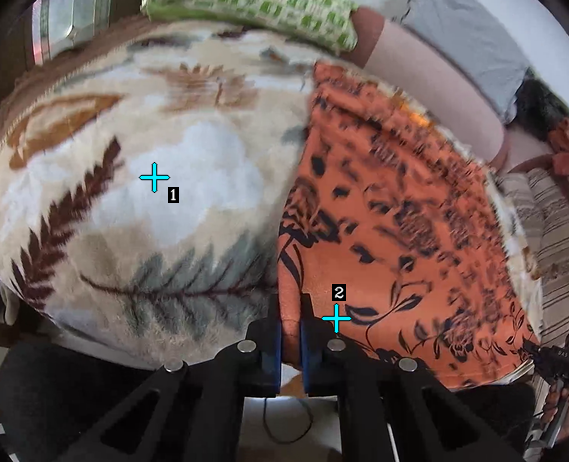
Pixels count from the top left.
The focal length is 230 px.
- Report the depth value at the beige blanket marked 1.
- ~5.7 inches
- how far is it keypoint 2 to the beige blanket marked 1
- ~6.3 inches
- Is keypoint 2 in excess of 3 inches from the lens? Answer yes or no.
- Yes
